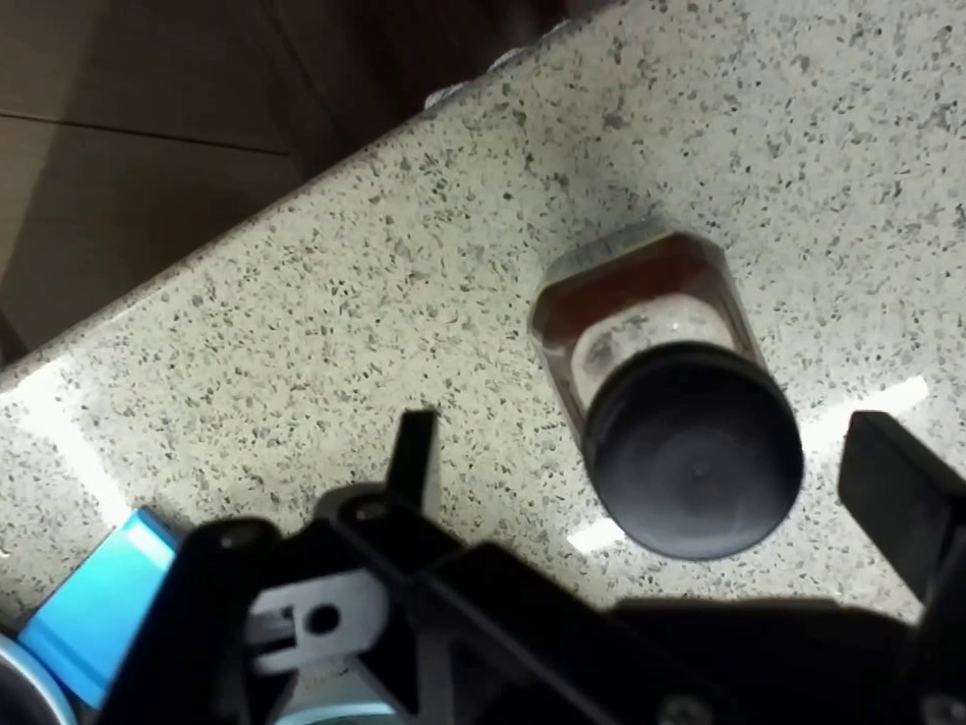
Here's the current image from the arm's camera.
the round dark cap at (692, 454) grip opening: 3.9 cm
